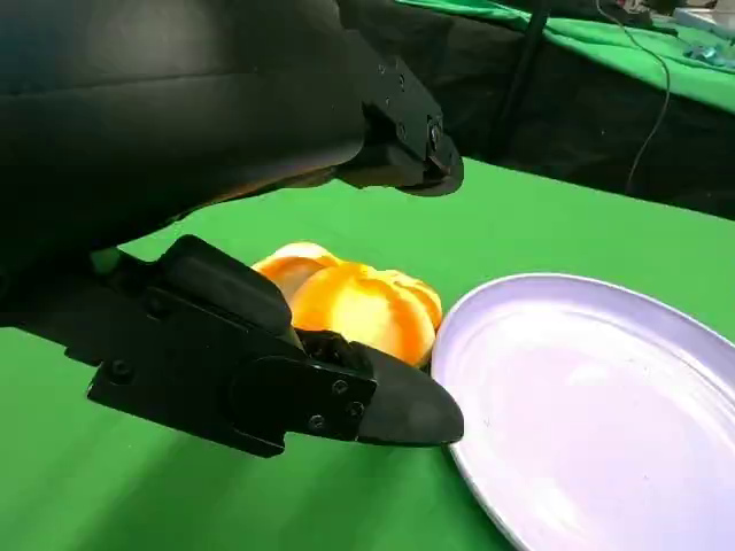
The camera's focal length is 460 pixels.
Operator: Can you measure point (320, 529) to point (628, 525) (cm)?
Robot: 13
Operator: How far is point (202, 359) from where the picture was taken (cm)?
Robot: 9
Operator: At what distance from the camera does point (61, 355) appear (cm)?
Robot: 22
